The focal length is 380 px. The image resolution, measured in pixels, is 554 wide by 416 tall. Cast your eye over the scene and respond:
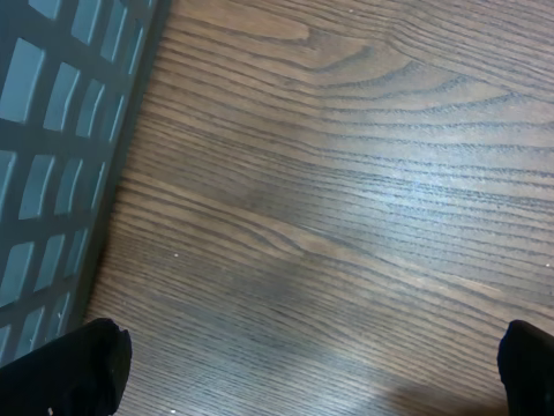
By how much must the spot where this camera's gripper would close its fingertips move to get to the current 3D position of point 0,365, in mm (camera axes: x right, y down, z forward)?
(-122, 33, 70)

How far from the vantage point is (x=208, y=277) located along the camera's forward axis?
24.9 centimetres

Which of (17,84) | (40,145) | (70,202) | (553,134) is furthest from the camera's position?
(553,134)

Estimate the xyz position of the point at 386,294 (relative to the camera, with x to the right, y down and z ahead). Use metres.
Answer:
(0.070, 0.055, 0.235)

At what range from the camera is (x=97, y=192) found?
0.676ft

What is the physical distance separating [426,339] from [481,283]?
0.050 meters

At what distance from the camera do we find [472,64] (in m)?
0.226

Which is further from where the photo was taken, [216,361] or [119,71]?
[216,361]

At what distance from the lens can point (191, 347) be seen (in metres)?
0.251

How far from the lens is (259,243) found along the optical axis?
244 millimetres

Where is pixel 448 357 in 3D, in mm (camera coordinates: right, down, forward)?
(110, 96, 231)

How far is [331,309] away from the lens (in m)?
0.240

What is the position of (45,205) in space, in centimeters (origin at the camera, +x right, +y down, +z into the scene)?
(-9.6, -0.1, 16.2)

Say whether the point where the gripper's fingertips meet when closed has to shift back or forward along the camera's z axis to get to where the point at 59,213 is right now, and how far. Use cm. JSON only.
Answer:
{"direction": "forward", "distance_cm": 7.9}

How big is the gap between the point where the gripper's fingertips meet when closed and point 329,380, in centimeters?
16.8

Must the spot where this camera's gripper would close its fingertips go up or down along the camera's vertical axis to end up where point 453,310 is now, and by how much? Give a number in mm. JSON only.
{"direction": "down", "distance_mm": 31}

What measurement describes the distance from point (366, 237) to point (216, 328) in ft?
0.376

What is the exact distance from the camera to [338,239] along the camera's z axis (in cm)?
23.8

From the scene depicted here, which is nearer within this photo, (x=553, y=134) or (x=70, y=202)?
(x=70, y=202)

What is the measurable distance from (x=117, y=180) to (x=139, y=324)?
9.6 cm

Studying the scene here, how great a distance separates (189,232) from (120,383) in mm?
157

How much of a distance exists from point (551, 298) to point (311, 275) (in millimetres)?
152

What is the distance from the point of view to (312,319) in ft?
0.792

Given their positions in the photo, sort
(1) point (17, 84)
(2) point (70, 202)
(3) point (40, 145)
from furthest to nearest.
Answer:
(2) point (70, 202), (3) point (40, 145), (1) point (17, 84)

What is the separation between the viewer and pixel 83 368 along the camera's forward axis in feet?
0.266

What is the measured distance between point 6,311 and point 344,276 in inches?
6.80

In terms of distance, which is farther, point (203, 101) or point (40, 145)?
point (203, 101)
